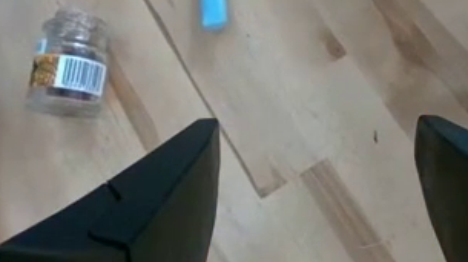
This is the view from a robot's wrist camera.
How long is the small spice jar at pixel [66, 80], measured along its longest visible side? [cm] Just the number.
6.1
Planning a pinch grasp on the small spice jar at pixel [66, 80]: how wide is it? [cm] Just the number.
3.9
